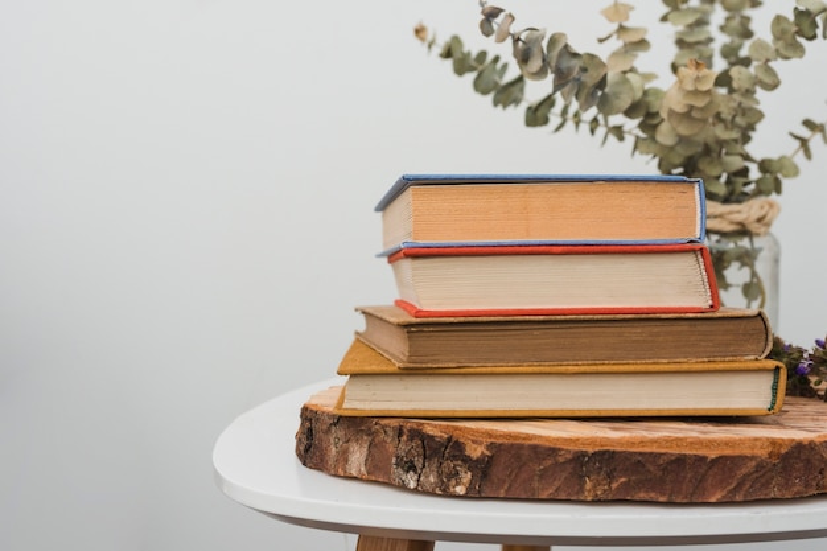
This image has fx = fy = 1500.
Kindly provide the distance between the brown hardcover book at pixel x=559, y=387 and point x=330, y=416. 10.8 centimetres.
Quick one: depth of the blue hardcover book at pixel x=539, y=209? 71.1 centimetres.
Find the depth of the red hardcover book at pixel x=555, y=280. 70.9 centimetres.
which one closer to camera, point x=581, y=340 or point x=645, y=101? Point x=581, y=340.
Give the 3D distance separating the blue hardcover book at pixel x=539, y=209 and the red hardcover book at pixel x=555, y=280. 3.5 centimetres.
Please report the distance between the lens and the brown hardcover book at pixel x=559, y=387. 70.0 centimetres.
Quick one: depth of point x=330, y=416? 70.2 centimetres.
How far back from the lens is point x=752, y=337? 70.2 centimetres.
